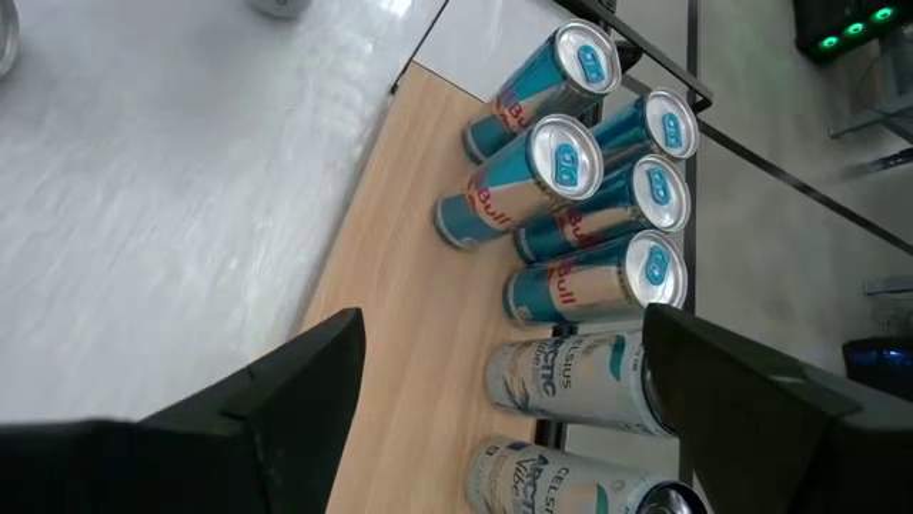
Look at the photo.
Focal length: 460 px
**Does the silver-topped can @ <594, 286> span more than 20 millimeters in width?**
yes

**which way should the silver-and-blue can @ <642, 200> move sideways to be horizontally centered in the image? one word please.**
left

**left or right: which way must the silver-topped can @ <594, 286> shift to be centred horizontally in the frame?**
left

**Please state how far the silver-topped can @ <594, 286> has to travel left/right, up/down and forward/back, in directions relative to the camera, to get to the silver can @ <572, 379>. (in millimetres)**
left 19 millimeters; down 53 millimeters; back 21 millimeters

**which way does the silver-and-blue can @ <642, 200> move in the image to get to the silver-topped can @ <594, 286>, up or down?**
down

